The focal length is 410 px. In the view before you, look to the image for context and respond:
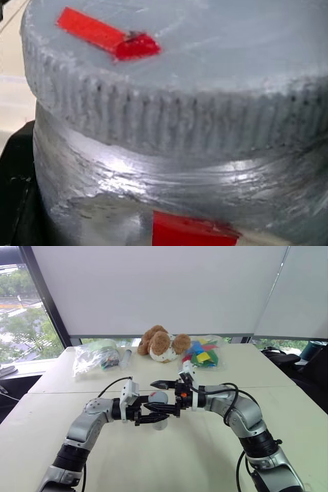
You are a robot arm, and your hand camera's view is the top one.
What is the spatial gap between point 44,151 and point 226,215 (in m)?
0.029

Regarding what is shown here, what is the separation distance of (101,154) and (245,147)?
1.9cm

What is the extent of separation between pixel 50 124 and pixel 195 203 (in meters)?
0.024

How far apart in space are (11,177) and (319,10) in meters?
0.055

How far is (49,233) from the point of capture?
0.225ft

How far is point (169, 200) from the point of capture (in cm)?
5.6

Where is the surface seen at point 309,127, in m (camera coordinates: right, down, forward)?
(0.018, 0.001, 0.053)

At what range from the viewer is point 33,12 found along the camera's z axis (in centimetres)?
5.9

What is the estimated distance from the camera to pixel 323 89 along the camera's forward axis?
5.1 cm

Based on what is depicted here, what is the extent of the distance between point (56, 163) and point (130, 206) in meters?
0.013

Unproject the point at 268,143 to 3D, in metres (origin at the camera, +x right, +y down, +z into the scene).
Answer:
(0.013, 0.002, 0.053)

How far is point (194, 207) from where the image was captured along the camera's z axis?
56 millimetres

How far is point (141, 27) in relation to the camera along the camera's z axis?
0.185ft

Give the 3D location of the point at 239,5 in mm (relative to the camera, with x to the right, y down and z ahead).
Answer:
(11, -18, 61)

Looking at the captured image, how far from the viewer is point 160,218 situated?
0.057 meters

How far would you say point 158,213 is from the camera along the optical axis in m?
0.057

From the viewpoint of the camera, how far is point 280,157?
5.5 centimetres
